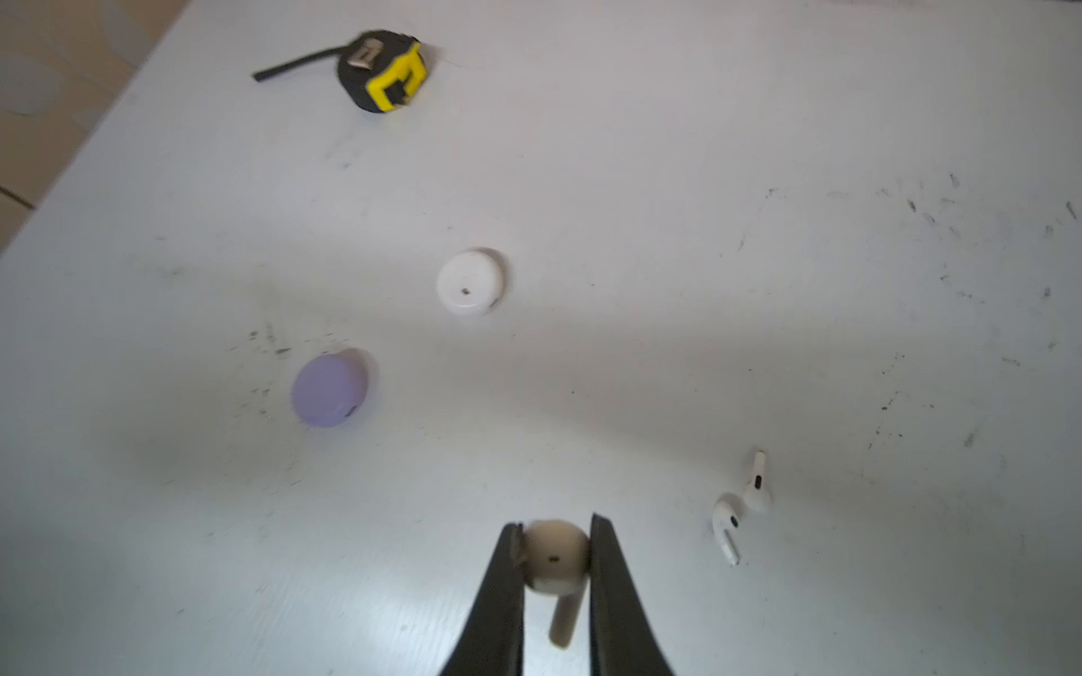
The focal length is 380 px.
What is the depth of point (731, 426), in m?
0.25
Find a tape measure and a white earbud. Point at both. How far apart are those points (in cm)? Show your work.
Tape measure: pixel (381, 64), depth ≈ 35.6 cm
White earbud: pixel (558, 543), depth ≈ 9.0 cm
Gap in the image plane ≈ 32.4 cm
Depth gap = 35.6 - 9.0 = 26.6 cm
Distance = √(gap in the image plane² + depth gap²) = √(32.4² + 26.6²) = 41.9 cm
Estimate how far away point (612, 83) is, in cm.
35.9
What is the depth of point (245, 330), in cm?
31.9
